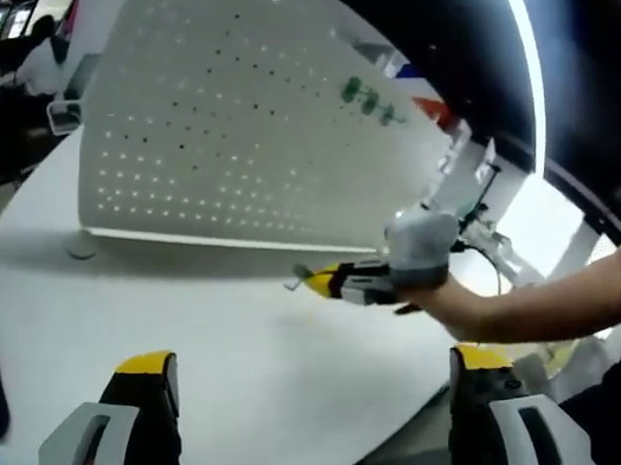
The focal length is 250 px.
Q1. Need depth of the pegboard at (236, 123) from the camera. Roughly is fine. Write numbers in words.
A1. thirty centimetres

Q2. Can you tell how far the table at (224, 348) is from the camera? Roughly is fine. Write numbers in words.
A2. twenty-five centimetres

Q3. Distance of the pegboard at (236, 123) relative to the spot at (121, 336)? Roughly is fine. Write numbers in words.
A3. twenty-nine centimetres

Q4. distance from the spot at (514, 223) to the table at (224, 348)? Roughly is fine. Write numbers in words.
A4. five hundred sixty-five centimetres

